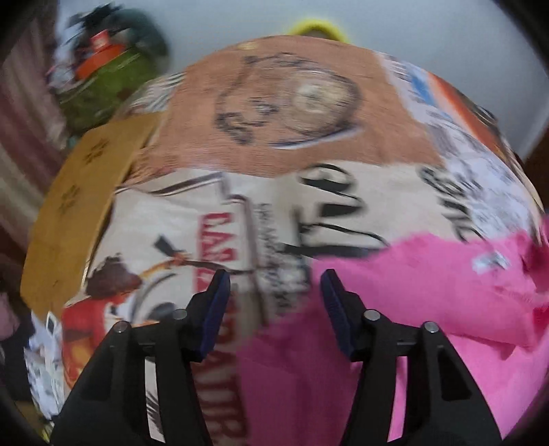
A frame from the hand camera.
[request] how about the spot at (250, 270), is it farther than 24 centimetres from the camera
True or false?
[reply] False.
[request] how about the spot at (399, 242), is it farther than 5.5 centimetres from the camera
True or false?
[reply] True.
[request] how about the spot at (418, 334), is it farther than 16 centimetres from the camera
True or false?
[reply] False.
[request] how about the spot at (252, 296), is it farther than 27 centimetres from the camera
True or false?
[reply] False.
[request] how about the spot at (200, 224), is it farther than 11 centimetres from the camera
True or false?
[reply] True.
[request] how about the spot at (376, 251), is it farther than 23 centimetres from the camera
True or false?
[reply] False.
